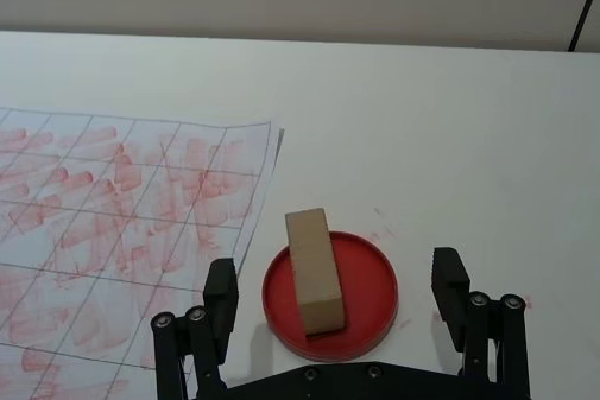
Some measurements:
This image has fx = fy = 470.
**Estimate the stamp's real width, not how big it looks in the image. (in centimetres) Leave out the unit.**
1.8

**Guess the length of the stamp. (in centimetres) Leave out the unit.**
5.6

**Of the stamp and the tabletop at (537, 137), which has the smaller depth?**
stamp

